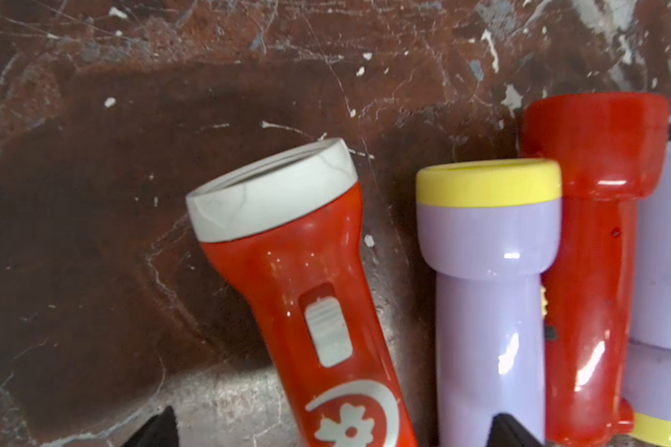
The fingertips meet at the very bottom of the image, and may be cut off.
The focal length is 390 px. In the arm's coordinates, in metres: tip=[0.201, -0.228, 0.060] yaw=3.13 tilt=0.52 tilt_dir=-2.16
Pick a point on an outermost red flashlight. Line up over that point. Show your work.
Outermost red flashlight: at (606, 134)
Going straight down, the gripper lands at: (312, 399)
Gap right in the image ≈ 0.098 m
Gap up in the image ≈ 0.074 m
Image right, in the arm's axes = (cos(yaw), sin(yaw)) = (cos(3.13), sin(3.13)) = (-1.000, 0.012)
Image up, in the arm's axes = (-sin(yaw), cos(yaw)) = (-0.012, -1.000)
Move = gap right × image right + gap up × image up = 0.098 × (-1.000, 0.012) + 0.074 × (-0.012, -1.000) = (-0.099, -0.073) m
New position = tip + move = (0.201, -0.228) + (-0.099, -0.073) = (0.102, -0.301) m
Distance to move = √((-0.099)² + (-0.073)²) = 0.123 m
Lined up already (within 0.02 m)? 0.123 ≥ 0.02, so no
